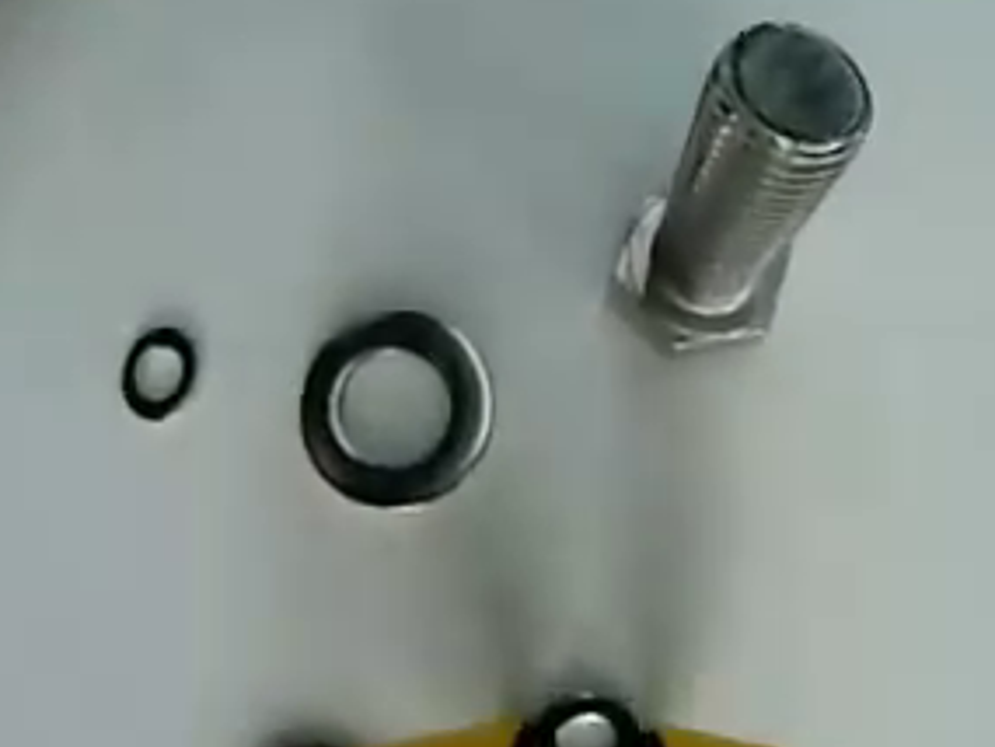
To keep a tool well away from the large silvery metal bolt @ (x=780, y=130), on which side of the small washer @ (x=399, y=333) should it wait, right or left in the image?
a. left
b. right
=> a. left
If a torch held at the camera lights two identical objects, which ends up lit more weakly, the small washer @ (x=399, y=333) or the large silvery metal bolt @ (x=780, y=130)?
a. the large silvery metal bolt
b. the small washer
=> b. the small washer
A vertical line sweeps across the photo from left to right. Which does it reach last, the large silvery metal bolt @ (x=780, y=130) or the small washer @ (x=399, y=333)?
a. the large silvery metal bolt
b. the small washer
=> a. the large silvery metal bolt
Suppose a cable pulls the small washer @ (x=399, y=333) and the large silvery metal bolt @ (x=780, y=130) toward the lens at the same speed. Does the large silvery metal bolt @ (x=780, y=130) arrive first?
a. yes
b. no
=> a. yes
